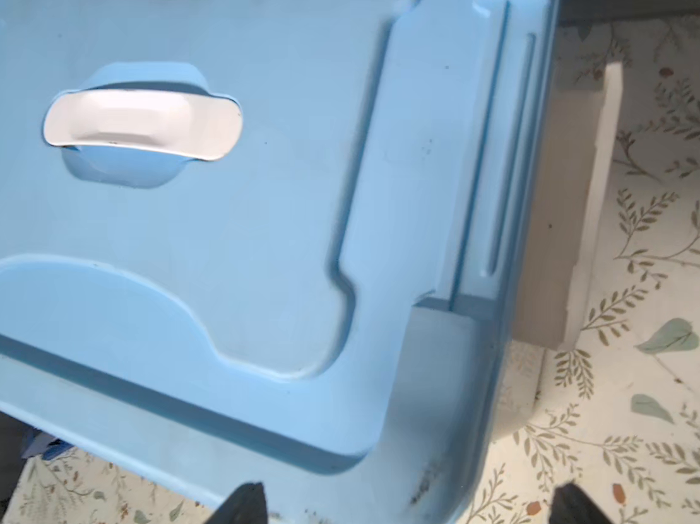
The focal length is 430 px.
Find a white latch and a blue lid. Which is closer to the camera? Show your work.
White latch: at (185, 124), depth ~ 16.7 cm
Blue lid: at (261, 302), depth ~ 14.3 cm
Depths: 14.3 < 16.7
Closer to the camera: blue lid
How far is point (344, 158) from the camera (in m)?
0.14
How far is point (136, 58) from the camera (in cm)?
18.7
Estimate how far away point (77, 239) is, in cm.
17.7
